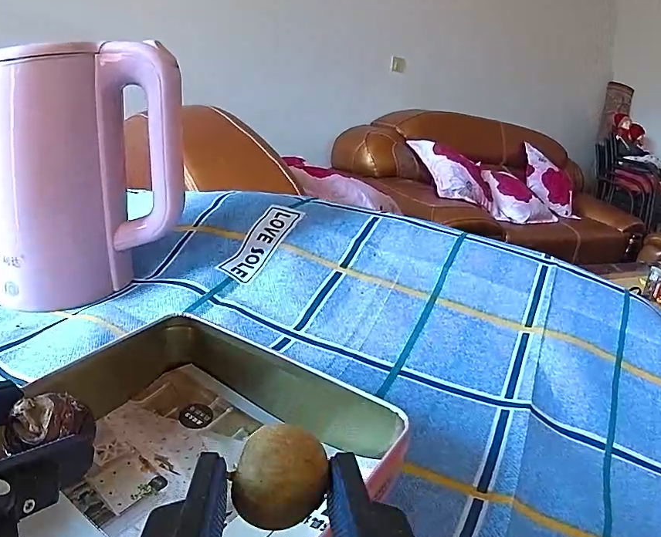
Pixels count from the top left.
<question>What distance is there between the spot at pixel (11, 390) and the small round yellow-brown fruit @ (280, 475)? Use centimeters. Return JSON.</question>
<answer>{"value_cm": 12.0}</answer>
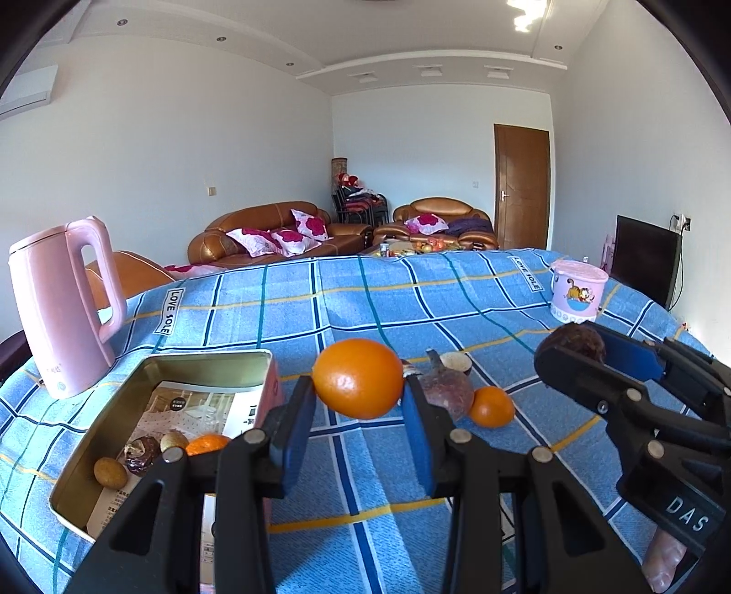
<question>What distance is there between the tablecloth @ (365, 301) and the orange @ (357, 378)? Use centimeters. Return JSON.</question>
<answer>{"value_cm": 28.9}</answer>
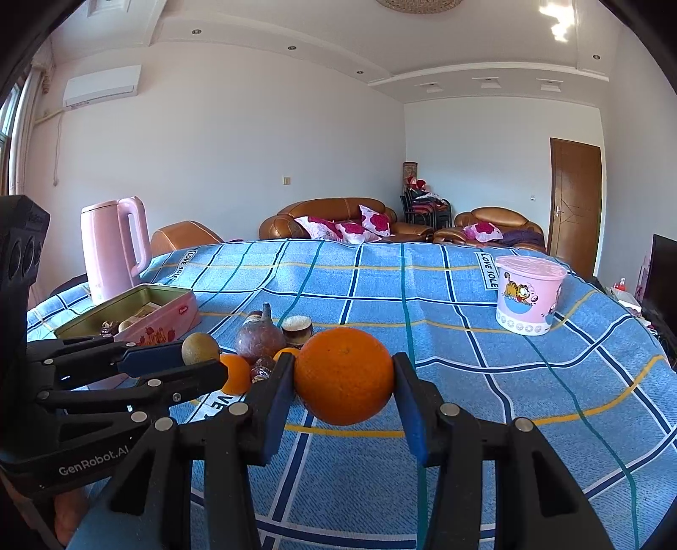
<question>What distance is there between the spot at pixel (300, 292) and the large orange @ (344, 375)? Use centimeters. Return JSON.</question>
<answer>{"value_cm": 30.4}</answer>
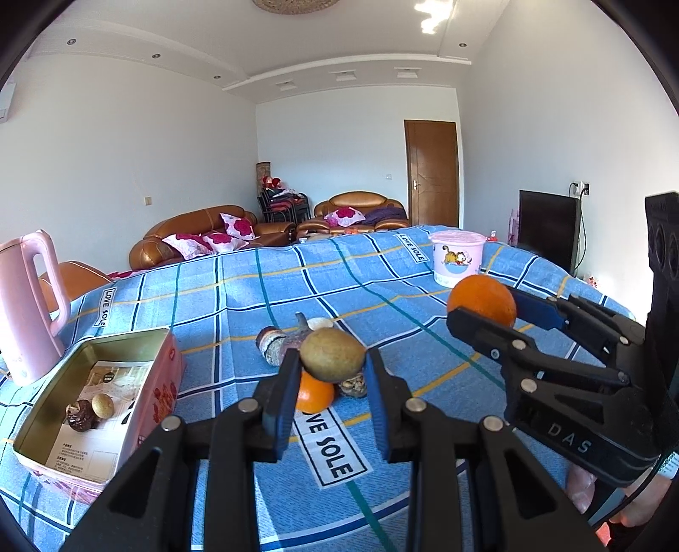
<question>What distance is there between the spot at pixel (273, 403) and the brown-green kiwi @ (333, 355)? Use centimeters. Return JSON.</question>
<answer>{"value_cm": 3.8}</answer>
